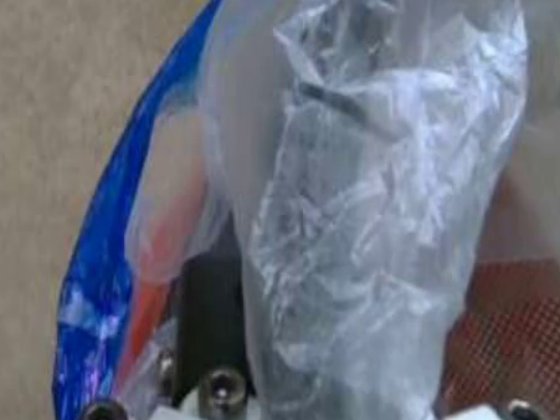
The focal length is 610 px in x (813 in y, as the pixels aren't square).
Does the camera see the spot at pixel <160, 232> from a shorter distance than the spot at pixel <159, 39>? Answer: Yep
The spot at pixel <234, 47> — depth? Answer: Approx. 116 millimetres
Given the spot at pixel <24, 72> and the spot at pixel <29, 374>, return the one farther from the camera. Answer: The spot at pixel <24, 72>
Between the spot at pixel <6, 82> and the spot at pixel <159, 39>, what's the distance? Answer: Approx. 145 millimetres
